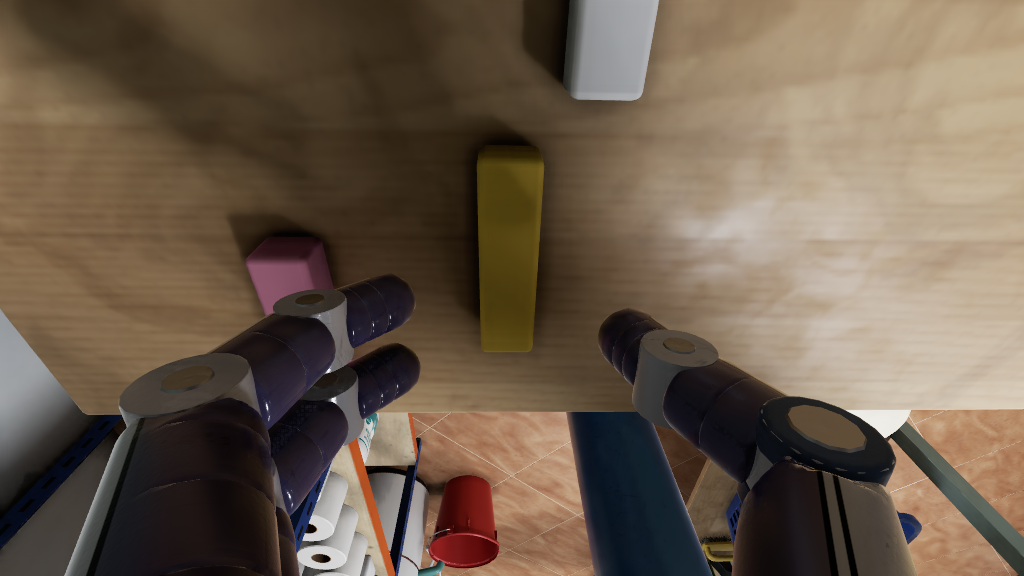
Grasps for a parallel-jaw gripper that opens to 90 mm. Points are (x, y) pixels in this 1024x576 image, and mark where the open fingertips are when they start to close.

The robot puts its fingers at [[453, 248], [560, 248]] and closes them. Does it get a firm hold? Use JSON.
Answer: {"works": true}

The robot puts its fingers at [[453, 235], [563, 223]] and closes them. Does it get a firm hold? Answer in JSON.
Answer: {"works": true}

